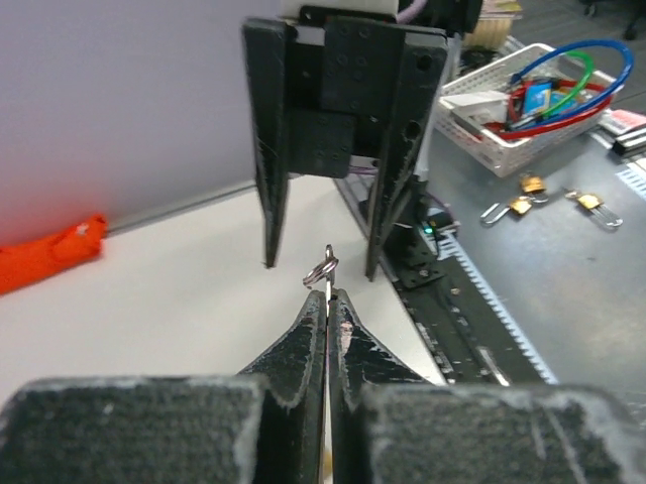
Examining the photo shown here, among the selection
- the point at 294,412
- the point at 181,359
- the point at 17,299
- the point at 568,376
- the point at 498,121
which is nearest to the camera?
the point at 294,412

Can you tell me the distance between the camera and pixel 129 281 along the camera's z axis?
2.410 feet

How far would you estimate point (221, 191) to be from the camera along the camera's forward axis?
87.3cm

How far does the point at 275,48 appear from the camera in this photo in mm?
211

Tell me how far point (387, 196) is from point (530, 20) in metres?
3.047

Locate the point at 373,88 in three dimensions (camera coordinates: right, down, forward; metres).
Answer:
(0.027, -0.083, 0.233)

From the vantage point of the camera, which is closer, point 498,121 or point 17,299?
point 17,299

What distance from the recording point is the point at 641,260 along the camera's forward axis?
2.147 ft

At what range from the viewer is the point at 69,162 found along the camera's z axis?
767mm

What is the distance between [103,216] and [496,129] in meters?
0.787

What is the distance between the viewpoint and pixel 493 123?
0.831 meters

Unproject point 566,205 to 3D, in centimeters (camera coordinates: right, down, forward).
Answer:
(41.9, -6.3, 73.5)

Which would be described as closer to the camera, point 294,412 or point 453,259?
point 294,412

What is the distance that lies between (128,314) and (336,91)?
58.8cm

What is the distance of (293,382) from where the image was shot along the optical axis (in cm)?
7.6

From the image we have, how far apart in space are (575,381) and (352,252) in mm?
365

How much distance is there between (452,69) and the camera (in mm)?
866
